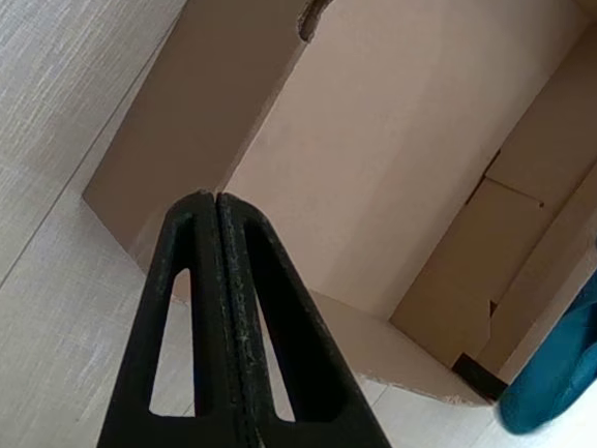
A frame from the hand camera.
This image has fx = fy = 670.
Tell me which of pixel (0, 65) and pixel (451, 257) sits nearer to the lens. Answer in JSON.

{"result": "pixel (0, 65)"}

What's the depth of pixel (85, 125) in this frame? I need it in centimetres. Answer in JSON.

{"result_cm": 37.1}

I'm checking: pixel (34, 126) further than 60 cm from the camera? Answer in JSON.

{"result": false}

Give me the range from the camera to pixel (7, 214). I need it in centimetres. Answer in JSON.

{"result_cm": 36.1}

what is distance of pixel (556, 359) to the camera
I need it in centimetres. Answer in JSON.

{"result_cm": 73.8}

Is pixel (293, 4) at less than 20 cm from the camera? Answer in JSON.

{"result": false}

